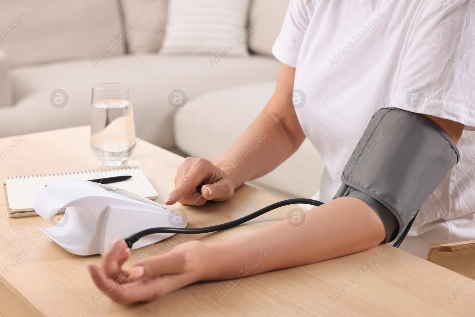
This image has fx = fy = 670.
- How long is the spiral notebook, measured along its longest visible side? Reply in plain English.
- My estimate is 19.8cm.
- What's the length of the vector from the gray blood pressure cuff at (398, 166) to the clear drinking glass at (111, 123)? Reply in plain English.
- About 46.5cm, straight-line.
- I'd like to know the width of the gray blood pressure cuff. Reply in plain English.
- Close to 12.7cm.
- Can you tell how far the spiral notebook is from the camera? Reply in plain English.
- Roughly 92.5cm.
- What size is the white monitor device along its longest edge? Reply in plain English.
- Around 17.8cm long.
- Report the longest visible dimension of the clear drinking glass at (111, 123). Reply in plain English.
- I'd put the clear drinking glass at (111, 123) at 12.9cm.
